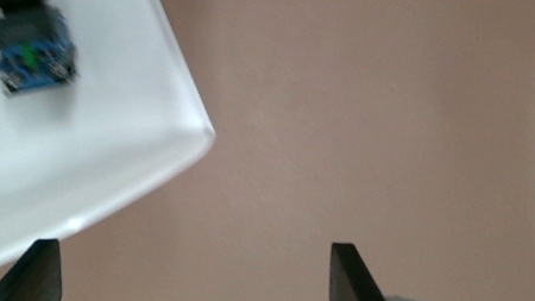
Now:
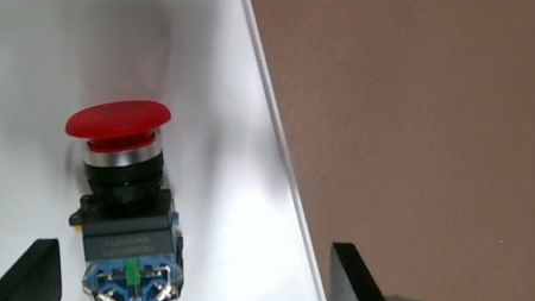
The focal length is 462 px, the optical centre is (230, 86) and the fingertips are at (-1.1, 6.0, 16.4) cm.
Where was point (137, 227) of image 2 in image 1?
[25, 18]
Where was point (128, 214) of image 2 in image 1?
[17, 9]
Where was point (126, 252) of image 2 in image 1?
[21, 40]
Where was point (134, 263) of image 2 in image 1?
[30, 49]
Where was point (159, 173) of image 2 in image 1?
out of view
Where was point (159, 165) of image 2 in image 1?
out of view
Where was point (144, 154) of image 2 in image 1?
out of view
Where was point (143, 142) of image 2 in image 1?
out of view
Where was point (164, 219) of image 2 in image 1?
[46, 10]
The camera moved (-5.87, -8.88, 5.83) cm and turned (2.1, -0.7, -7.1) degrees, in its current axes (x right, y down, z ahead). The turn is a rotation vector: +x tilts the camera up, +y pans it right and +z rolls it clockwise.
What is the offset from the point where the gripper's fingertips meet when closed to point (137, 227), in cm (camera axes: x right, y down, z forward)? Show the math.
Match in image 1: (25, 18)
Lens distortion: small
Corrected for the turn = (25, 18) rotated by (-2.1, 0.7, 7.1) degrees = (42, 11)
Shift in y = 11 - 227 = -216 px
Pixels from centre = 11 - 86 = -75 px
Depth = (focal length * move down - pixels from centre * move ahead) / shift = (462 * (-8.88) - (-75) * 5.83) / (-216) = (-4102.56 - (-437.25)) / (-216) = -3665.31 / (-216) = 17.0 cm
Right of the camera = (x - centre x) * depth / focal length = (137 - 230) * 17.0 / 462 = -3.4 cm
Down from the camera = (y - centre y) * depth / focal length = (227 - 86) * 17.0 / 462 = 5.2 cm
From the fingertips = (right, down, depth) - fingertips = (-3.4, 5.2, 17.0) - (-1.1, 6.0, 16.4) = (-2.3, -0.8, 0.6) cm
Is that point where the fingertips would close? maybe
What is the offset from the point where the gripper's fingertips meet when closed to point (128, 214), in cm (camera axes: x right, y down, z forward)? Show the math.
Match in image 1: (17, 9)
Lens distortion: small
Corrected for the turn = (17, 9) rotated by (-2.1, 0.7, 7.1) degrees = (35, 2)
Shift in y = 2 - 214 = -212 px
Pixels from centre = 2 - 86 = -84 px
Depth = (focal length * move down - pixels from centre * move ahead) / shift = (462 * (-8.88) - (-84) * 5.83) / (-212) = (-4102.56 - (-489.72)) / (-212) = -3612.84 / (-212) = 17.0 cm
Right of the camera = (x - centre x) * depth / focal length = (128 - 230) * 17.0 / 462 = -3.8 cm
Down from the camera = (y - centre y) * depth / focal length = (214 - 86) * 17.0 / 462 = 4.7 cm
From the fingertips = (right, down, depth) - fingertips = (-3.8, 4.7, 17.0) - (-1.1, 6.0, 16.4) = (-2.7, -1.3, 0.6) cm
Is that point where the fingertips would close? maybe
